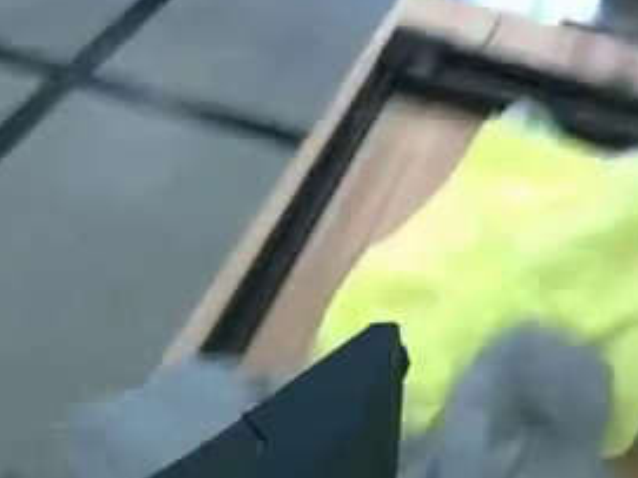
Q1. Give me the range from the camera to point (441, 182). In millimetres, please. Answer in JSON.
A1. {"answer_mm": 608}

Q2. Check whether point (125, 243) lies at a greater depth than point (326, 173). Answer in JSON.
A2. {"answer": true}

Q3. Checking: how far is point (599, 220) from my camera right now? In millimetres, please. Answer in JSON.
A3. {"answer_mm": 506}

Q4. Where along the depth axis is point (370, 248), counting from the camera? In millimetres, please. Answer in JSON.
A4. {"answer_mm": 540}

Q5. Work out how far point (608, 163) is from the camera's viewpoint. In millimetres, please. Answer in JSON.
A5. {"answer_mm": 559}

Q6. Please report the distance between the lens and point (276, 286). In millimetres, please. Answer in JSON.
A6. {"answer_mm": 535}

